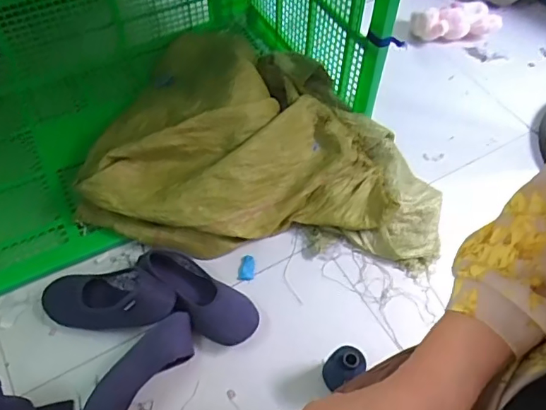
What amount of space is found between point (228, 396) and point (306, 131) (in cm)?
52.8

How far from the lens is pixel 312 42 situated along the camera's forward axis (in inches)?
44.96

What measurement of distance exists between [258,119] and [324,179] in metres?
0.180

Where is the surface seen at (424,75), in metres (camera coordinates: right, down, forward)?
(0.381, -0.325, 1.247)

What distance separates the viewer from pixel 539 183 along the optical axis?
34.8cm

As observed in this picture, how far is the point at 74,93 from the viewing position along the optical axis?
123.7 cm

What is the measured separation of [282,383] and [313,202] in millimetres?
353

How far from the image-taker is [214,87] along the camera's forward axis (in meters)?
1.006

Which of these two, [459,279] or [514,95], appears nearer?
[459,279]

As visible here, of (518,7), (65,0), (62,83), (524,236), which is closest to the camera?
(524,236)

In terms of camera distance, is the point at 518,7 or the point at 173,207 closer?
the point at 173,207

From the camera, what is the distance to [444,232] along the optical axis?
3.961ft

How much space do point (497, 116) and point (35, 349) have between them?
120.6 cm

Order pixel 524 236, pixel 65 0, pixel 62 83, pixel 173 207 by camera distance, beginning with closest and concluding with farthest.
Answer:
pixel 524 236 < pixel 173 207 < pixel 65 0 < pixel 62 83

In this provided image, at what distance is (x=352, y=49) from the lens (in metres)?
1.022

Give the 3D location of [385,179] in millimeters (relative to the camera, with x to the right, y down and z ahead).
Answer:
(226, -50, 995)

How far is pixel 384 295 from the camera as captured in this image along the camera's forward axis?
37.04 inches

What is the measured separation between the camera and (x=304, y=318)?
35.48 inches

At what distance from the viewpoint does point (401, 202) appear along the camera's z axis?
0.995 metres

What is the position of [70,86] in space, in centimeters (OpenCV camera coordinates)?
(-50.2, -29.4, 123.1)

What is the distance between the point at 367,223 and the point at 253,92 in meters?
0.346

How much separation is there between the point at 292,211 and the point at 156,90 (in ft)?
1.302
